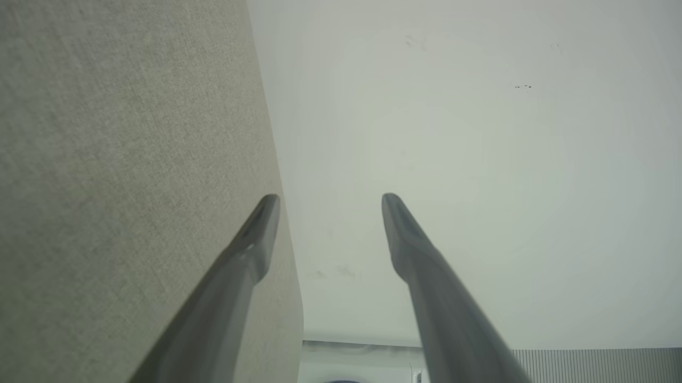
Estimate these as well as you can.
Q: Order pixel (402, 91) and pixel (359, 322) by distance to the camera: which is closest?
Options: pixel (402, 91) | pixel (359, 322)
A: pixel (402, 91)
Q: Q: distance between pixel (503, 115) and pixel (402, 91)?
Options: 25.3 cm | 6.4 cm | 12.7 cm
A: 25.3 cm
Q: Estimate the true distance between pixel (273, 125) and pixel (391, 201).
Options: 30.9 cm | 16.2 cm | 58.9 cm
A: 58.9 cm
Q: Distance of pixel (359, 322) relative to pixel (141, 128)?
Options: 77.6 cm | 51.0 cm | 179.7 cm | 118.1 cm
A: 118.1 cm
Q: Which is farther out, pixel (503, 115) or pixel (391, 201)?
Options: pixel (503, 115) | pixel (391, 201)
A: pixel (503, 115)
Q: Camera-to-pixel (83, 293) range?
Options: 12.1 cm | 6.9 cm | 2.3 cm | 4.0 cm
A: 12.1 cm
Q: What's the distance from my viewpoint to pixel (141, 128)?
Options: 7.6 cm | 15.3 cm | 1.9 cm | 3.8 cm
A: 15.3 cm
